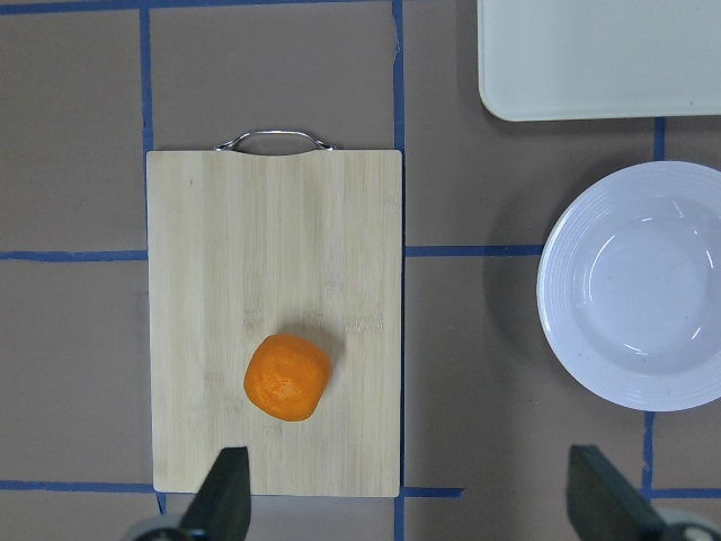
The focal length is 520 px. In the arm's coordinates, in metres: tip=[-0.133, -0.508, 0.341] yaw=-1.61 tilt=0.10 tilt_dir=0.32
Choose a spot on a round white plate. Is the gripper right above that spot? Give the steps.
Round white plate: at (629, 290)
Going straight down, the gripper lands at: (392, 325)
Offset right in the picture ≈ 0.223 m
Offset up in the picture ≈ 0.029 m
Picture right, in the arm's axes = (cos(yaw), sin(yaw)) = (cos(-1.61), sin(-1.61)) = (-0.039, -0.999)
Picture up, in the arm's axes = (-sin(yaw), cos(yaw)) = (0.999, -0.039)
Move = offset right × picture right + offset up × picture up = 0.223 × (-0.039, -0.999) + 0.029 × (0.999, -0.039) = (0.020, -0.224) m
Target = tip + move = (-0.133, -0.508) + (0.020, -0.224) = (-0.113, -0.732) m
Length of the move = √(0.020² + (-0.224)²) = 0.225 m
Lined up (within 0.02 m)? 0.225 ≥ 0.02, so no
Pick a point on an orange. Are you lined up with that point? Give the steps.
Orange: at (288, 369)
Going straight down, the gripper lands at: (392, 325)
Offset right in the picture ≈ -0.087 m
Offset up in the picture ≈ -0.026 m
Picture right, in the arm's axes = (cos(yaw), sin(yaw)) = (cos(-1.61), sin(-1.61)) = (-0.039, -0.999)
Picture up, in the arm's axes = (-sin(yaw), cos(yaw)) = (0.999, -0.039)
Move = offset right × picture right + offset up × picture up = -0.087 × (-0.039, -0.999) + (-0.026) × (0.999, -0.039) = (-0.023, 0.088) m
Target = tip + move = (-0.133, -0.508) + (-0.023, 0.088) = (-0.156, -0.420) m
Length of the move = √((-0.023)² + 0.088²) = 0.091 m
Lined up (within 0.02 m)? 0.091 ≥ 0.02, so no
